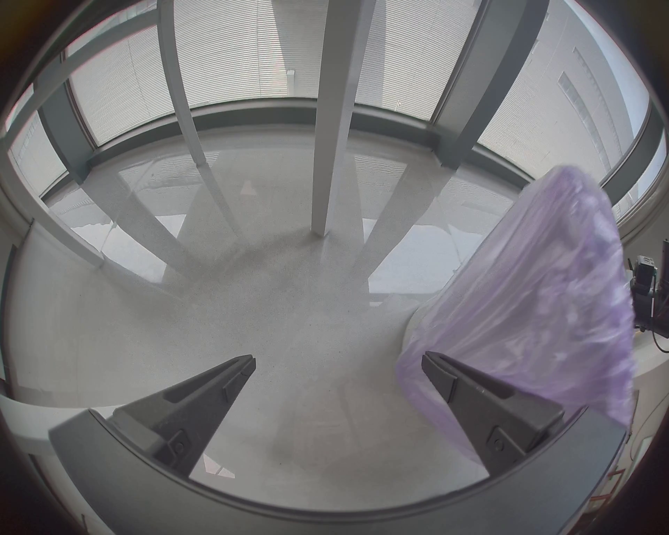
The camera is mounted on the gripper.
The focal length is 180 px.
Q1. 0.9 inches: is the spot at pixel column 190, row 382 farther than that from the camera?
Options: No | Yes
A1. Yes

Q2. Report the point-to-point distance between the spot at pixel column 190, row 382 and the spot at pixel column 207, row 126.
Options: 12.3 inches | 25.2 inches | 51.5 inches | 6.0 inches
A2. 25.2 inches

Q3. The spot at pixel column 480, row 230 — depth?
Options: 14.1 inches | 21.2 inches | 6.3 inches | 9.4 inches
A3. 14.1 inches

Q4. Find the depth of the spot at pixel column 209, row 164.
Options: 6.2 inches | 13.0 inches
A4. 13.0 inches

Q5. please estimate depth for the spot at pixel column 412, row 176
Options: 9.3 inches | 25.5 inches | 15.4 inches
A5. 15.4 inches

